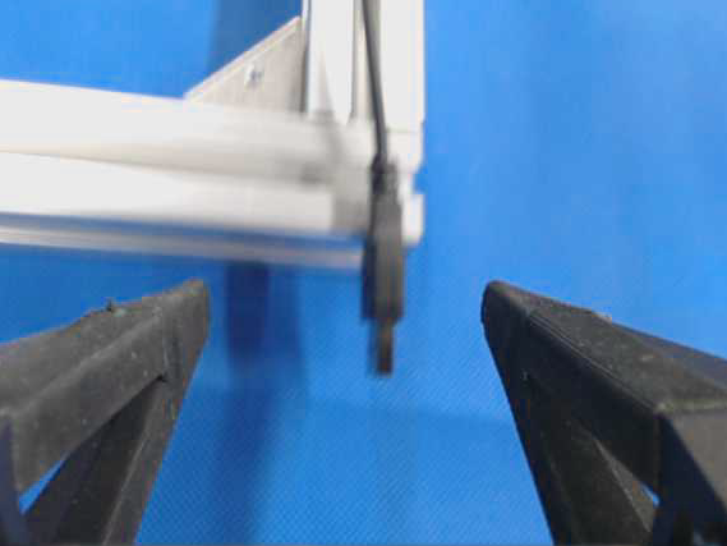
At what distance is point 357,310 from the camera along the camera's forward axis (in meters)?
0.214

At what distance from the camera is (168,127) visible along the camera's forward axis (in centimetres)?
18.6

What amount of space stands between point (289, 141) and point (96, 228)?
1.94 inches

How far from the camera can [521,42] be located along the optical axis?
255 mm

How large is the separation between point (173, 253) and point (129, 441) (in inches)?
3.35

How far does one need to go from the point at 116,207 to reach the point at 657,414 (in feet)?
0.420

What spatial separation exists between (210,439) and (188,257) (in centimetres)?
4.6

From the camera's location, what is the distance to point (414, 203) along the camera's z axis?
0.643 feet

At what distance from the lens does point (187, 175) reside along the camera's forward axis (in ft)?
0.603

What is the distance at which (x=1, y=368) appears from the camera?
0.093 m

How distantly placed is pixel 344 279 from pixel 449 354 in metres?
0.034

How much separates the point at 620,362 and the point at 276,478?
0.113 m

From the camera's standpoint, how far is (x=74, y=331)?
110 mm

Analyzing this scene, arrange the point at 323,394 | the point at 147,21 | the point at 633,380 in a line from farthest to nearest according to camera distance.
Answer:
the point at 147,21
the point at 323,394
the point at 633,380

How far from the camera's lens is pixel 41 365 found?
0.310ft

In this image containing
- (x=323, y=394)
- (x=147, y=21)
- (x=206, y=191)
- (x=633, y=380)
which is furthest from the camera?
(x=147, y=21)

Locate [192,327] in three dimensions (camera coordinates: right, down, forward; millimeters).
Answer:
(-31, 10, 147)

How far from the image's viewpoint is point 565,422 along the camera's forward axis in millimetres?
130

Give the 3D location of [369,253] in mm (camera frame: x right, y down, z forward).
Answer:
(1, -4, 185)

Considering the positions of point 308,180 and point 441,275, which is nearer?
point 308,180

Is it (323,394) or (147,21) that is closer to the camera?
(323,394)

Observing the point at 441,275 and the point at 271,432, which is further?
the point at 441,275

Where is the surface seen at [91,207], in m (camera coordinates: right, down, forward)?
(-0.060, -0.014, 0.176)
